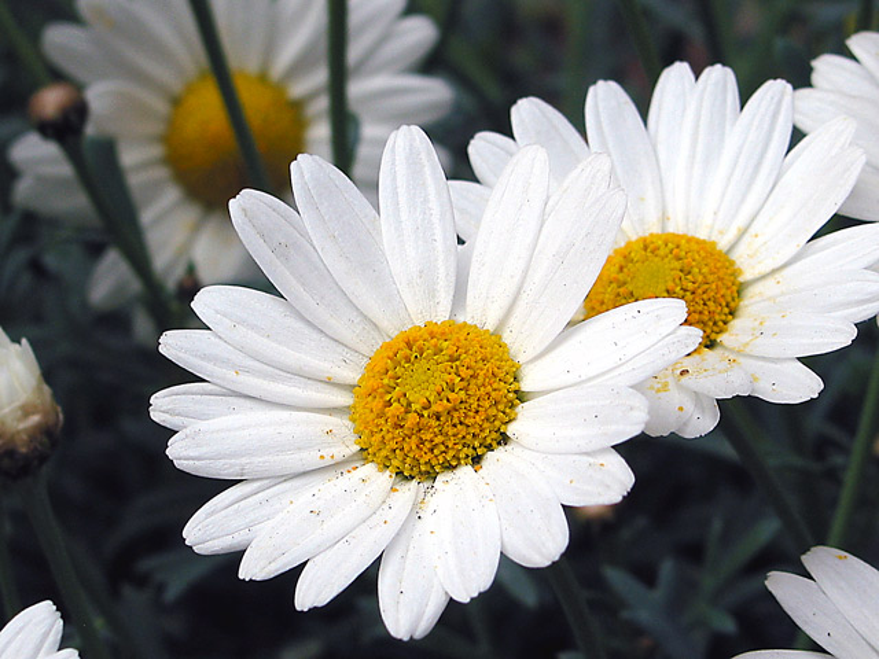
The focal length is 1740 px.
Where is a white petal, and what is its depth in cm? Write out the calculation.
Location: (566, 258)
Edge pixels: (519, 360), (607, 162)
Apparent span = sqrt((607 - 519)^2 + (360 - 162)^2) = 217 px
True span ≈ 1.8 cm
Depth = focal length * true span / apparent span = 1740 * 1.8 / 217 = 14.4 cm
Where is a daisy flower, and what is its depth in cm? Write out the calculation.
Location: (411, 382)
Edge pixels: (184, 530), (621, 217)
Apparent span = sqrt((621 - 184)^2 + (530 - 217)^2) = 538 px
True span ≈ 4.6 cm
Depth = focal length * true span / apparent span = 1740 * 4.6 / 538 = 14.9 cm
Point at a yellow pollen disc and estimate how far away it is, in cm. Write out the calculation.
Location: (434, 398)
Edge pixels: (360, 446), (508, 350)
Apparent span = sqrt((508 - 360)^2 + (446 - 350)^2) = 176 px
True span ≈ 1.5 cm
Depth = focal length * true span / apparent span = 1740 * 1.5 / 176 = 14.8 cm
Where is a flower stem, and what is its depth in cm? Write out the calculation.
Location: (121, 228)
Edge pixels: (70, 137), (170, 323)
Apparent span = sqrt((170 - 70)^2 + (323 - 137)^2) = 211 px
True span ≈ 2.5 cm
Depth = focal length * true span / apparent span = 1740 * 2.5 / 211 = 20.6 cm
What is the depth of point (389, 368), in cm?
15.3
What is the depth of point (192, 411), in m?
0.149
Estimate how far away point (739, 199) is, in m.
0.162
